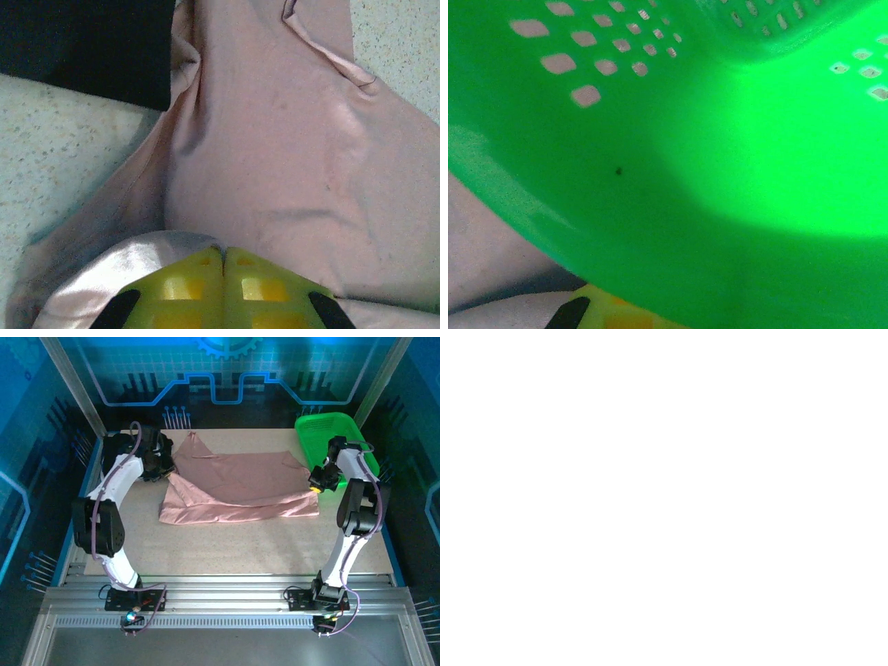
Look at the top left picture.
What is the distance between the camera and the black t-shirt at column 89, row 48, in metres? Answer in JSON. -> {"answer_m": 0.135}
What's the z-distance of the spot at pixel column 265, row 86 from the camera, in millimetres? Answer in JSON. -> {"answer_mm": 249}
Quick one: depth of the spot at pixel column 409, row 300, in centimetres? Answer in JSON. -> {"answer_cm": 40.3}
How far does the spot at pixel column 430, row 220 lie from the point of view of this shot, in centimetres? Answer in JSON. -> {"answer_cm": 39.5}
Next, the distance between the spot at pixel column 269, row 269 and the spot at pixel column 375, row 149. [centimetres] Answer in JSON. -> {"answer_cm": 30.9}
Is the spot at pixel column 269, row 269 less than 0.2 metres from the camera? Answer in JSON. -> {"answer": true}
